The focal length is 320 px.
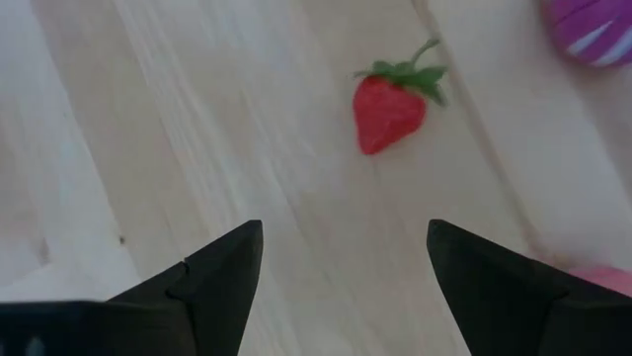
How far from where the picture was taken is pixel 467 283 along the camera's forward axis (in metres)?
0.08

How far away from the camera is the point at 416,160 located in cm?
15.6

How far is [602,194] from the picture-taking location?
0.14 m

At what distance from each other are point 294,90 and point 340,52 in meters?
0.03

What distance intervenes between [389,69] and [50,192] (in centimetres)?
20.5

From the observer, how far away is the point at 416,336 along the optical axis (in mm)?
155

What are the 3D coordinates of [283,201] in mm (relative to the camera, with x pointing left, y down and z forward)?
(18, 10, 166)

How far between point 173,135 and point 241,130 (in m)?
0.04

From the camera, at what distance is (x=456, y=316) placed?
89mm

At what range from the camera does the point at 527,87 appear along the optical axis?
0.488ft

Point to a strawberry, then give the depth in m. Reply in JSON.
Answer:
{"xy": [388, 107], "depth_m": 0.146}

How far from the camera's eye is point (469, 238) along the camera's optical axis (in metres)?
0.09

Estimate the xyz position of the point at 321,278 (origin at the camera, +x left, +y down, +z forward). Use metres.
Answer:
(-0.001, 0.049, 0.162)

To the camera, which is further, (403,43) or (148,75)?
(148,75)

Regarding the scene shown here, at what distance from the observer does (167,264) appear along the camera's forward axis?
175 millimetres

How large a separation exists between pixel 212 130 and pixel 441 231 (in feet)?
0.42

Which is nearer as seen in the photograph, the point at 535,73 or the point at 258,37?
the point at 535,73

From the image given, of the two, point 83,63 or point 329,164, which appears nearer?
point 329,164
